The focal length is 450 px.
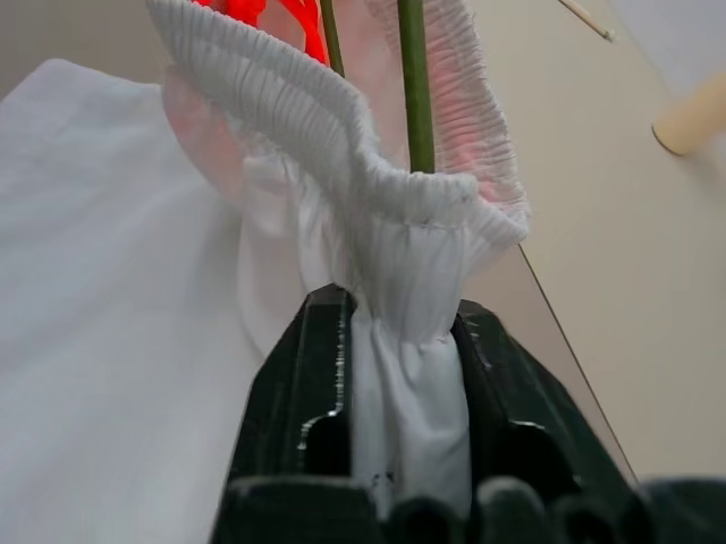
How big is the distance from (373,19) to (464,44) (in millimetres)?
33

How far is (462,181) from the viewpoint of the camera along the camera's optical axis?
0.205 feet

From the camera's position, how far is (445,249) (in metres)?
0.064

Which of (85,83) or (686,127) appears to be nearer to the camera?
(85,83)

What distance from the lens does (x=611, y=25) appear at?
0.624 meters

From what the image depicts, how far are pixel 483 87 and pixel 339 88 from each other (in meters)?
0.050

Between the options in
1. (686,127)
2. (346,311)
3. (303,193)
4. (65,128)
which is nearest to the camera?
(346,311)

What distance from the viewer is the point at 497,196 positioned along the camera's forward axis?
0.348 ft

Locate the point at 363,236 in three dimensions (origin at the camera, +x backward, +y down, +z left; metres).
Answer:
(-0.069, -0.005, -0.001)

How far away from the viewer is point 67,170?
222 mm

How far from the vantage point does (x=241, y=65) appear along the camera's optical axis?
8.7 centimetres

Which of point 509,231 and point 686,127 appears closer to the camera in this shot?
point 509,231

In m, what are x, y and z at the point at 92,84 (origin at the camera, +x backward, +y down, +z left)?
(-0.246, -0.102, 0.146)

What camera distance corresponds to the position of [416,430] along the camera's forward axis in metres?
0.061

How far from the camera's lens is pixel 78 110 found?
237 millimetres

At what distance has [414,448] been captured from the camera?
61 millimetres

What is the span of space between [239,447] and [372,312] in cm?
2.7

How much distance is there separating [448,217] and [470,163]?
52 mm

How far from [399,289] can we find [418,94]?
1.58 inches

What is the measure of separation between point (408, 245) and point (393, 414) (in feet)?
0.078

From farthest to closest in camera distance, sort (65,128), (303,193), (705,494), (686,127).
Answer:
(686,127)
(65,128)
(303,193)
(705,494)

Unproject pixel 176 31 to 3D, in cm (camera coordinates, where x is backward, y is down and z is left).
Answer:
(-8.8, -4.7, 3.6)
